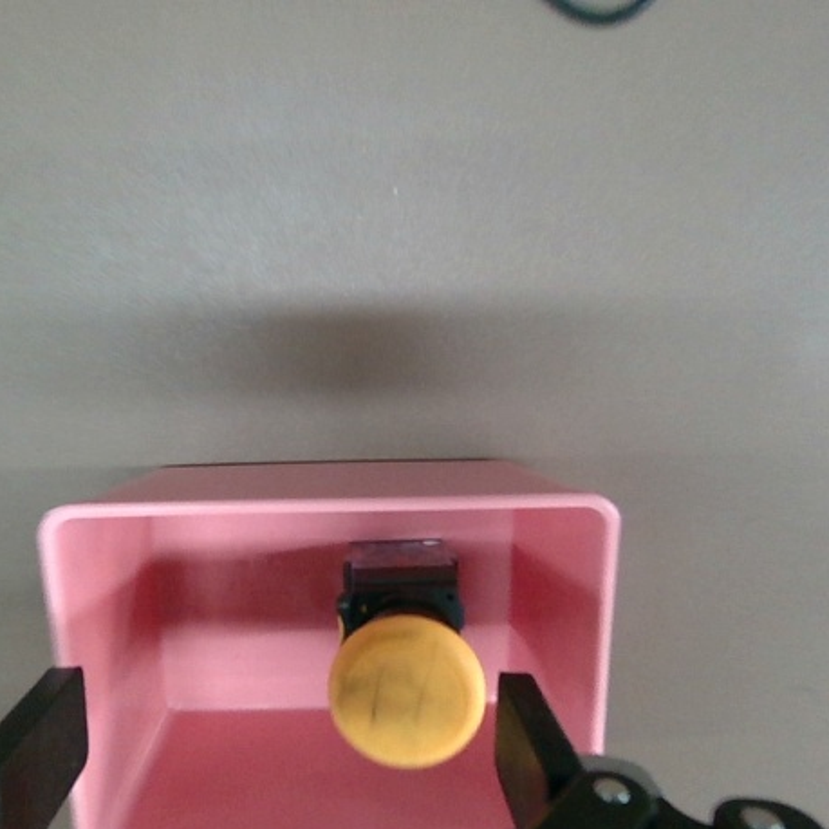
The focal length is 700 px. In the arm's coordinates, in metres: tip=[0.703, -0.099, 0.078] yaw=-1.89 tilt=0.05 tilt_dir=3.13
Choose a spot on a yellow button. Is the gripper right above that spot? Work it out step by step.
Yellow button: pixel (409, 690)
Where the gripper would land: (307, 562)
Error right in the image ~ 0.028 m
Error up in the image ~ -0.004 m
Image right, in the arm's axes = (cos(yaw), sin(yaw)) = (cos(-1.89), sin(-1.89)) = (-0.314, -0.949)
Image up, in the arm's axes = (-sin(yaw), cos(yaw)) = (0.949, -0.314)
Move = error right * image right + error up * image up = 0.028 * (-0.314, -0.949) + (-0.004) * (0.949, -0.314) = (-0.013, -0.025) m
Goal = tip + move = (0.703, -0.099) + (-0.013, -0.025) = (0.690, -0.124) m
Distance to move = sqrt((-0.013)**2 + (-0.025)**2) = 0.028 m
Lined up (within 0.02 m)? 0.028 >= 0.02, so no
